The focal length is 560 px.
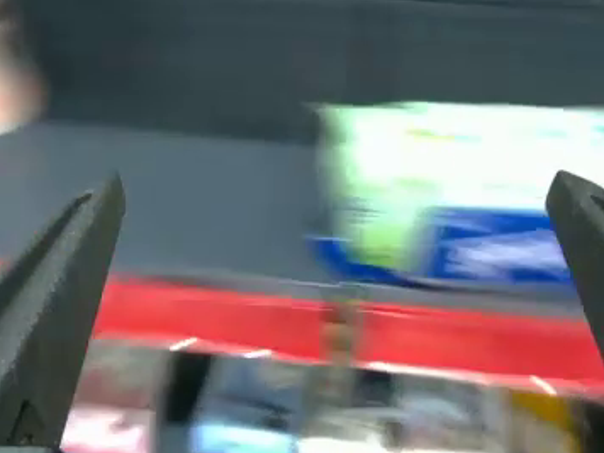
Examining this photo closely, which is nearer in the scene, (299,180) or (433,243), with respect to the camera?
(433,243)

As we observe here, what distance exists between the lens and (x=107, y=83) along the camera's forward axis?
47.4 cm

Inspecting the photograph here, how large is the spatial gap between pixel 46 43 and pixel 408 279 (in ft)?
1.379

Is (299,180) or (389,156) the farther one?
(299,180)

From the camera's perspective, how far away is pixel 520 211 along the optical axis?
267 mm

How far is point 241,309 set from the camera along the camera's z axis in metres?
0.326

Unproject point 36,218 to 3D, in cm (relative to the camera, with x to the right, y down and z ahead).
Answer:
(-17.6, -0.6, 36.2)

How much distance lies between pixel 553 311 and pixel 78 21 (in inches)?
18.99

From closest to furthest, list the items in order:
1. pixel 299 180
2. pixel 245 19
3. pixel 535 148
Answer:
pixel 535 148 < pixel 299 180 < pixel 245 19

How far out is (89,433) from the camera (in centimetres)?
66.1

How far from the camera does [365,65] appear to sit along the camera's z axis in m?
0.511

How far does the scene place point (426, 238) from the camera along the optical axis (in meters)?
0.285

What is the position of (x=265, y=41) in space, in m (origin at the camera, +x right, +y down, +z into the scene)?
(-0.034, -0.175, 0.517)

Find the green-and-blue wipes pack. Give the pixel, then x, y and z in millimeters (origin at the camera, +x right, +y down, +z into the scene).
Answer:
(492, 177), at (89, -23, 257)

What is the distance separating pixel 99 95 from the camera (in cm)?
46.1

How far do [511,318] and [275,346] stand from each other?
13.7 centimetres

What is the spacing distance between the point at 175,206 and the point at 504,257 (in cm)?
21.1

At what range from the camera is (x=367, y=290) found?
323mm
